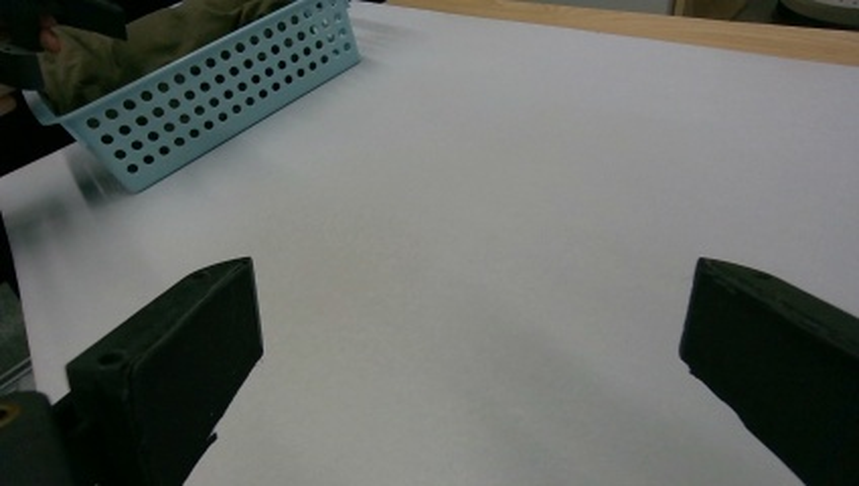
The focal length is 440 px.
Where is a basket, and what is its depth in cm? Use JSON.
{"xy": [221, 92], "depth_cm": 40.3}
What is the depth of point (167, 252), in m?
0.320
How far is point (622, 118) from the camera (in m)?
0.306
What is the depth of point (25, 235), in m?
0.387
